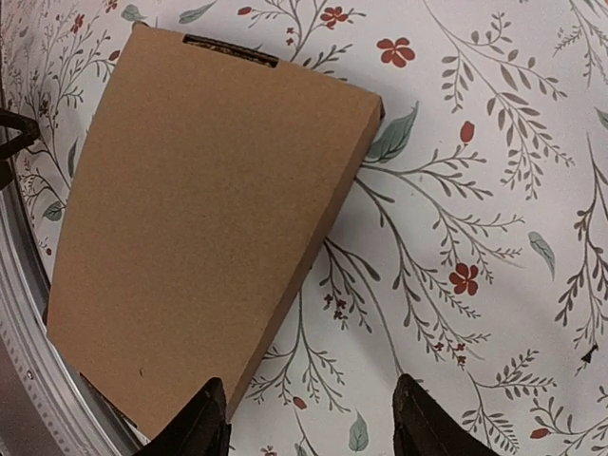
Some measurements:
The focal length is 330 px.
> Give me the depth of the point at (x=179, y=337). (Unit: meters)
0.126 m
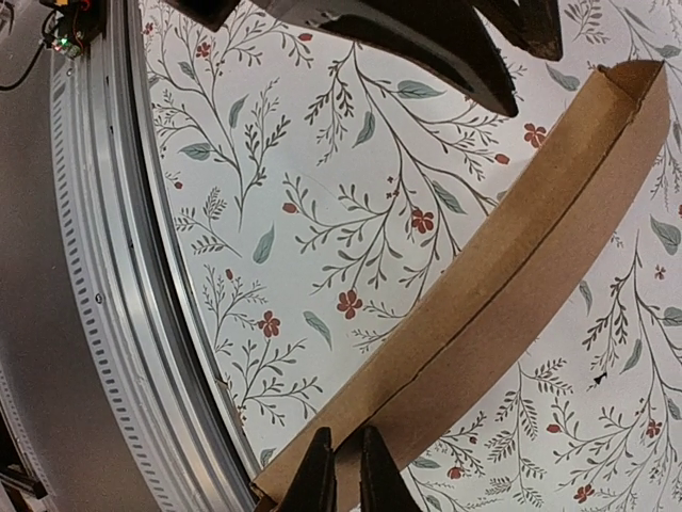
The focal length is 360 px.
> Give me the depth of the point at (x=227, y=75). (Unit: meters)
0.261 m
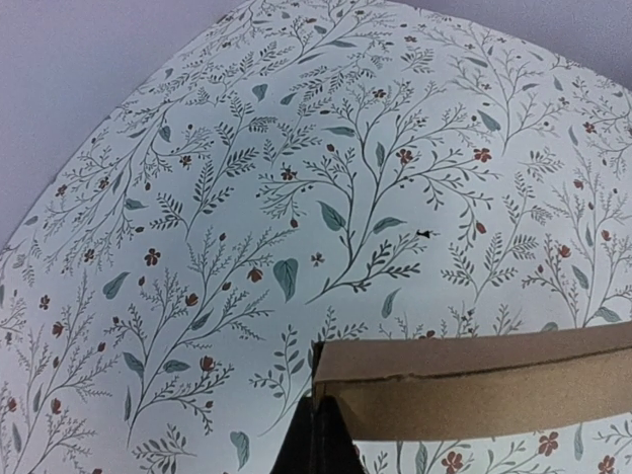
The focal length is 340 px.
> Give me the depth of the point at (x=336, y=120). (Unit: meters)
0.330 m
